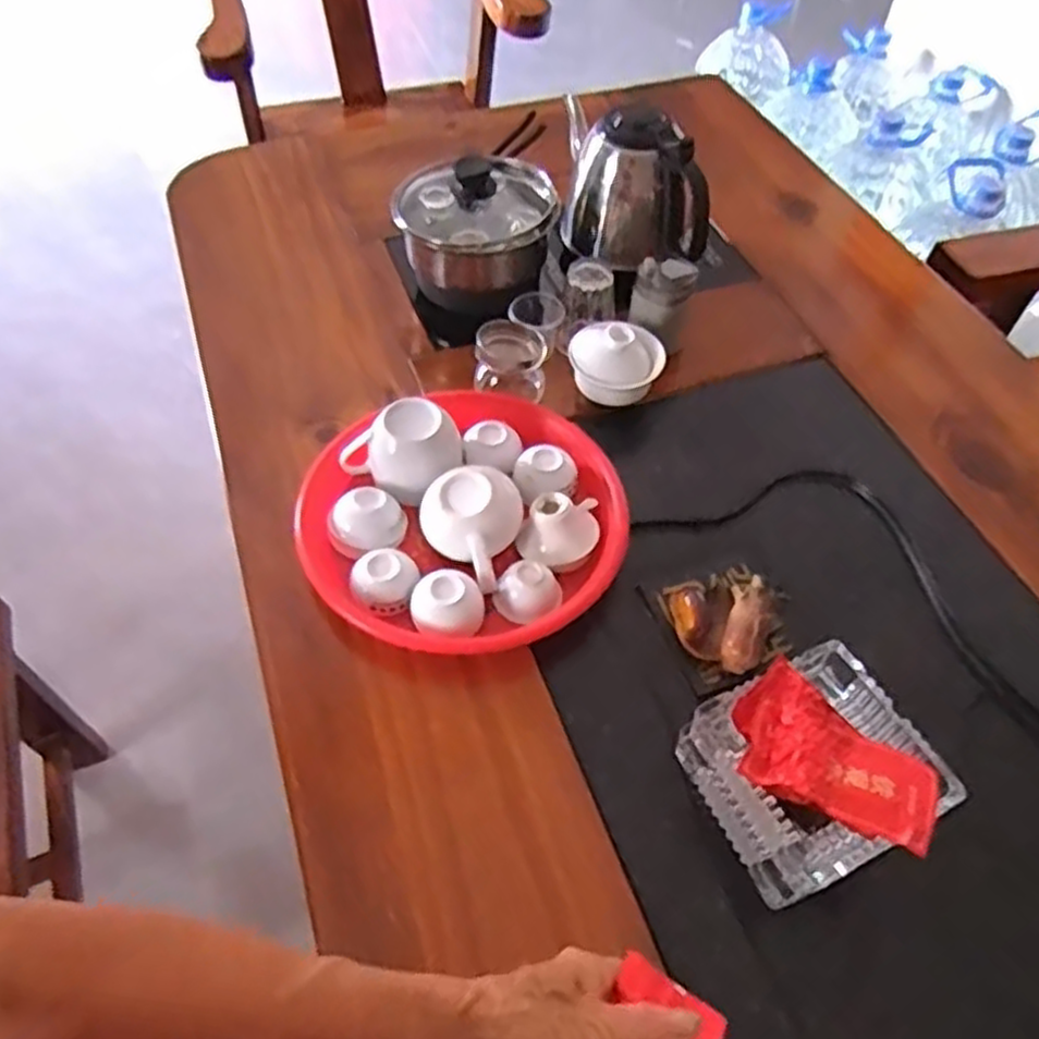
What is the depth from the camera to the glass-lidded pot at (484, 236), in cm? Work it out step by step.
Edge pixels: (390, 211), (559, 211)
True span across the line of sight ≈ 17.0 cm
Span in the image = 559 - 390 = 169 px
Focal length ≈ 810 px
Distance from the camera = focal length · true span / span in the image = 810 · 17.0 / 169 = 81.5 cm
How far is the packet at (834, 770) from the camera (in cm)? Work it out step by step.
Edge pixels: (737, 701), (930, 845)
True span across the line of sight ≈ 14.5 cm
Span in the image = √((930 - 737)² + (845 - 701)²) = 241 px
Distance from the camera = focal length · true span / span in the image = 810 · 14.5 / 241 = 48.7 cm
